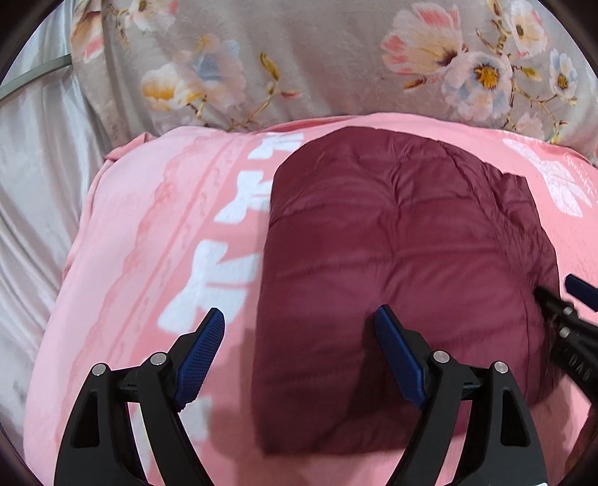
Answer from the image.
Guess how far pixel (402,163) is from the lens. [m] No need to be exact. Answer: I'd estimate 0.18 meters.
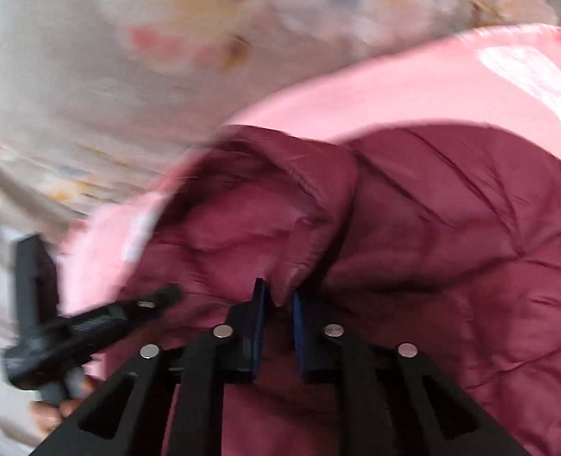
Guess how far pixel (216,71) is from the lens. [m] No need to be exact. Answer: I'd estimate 0.21 meters.
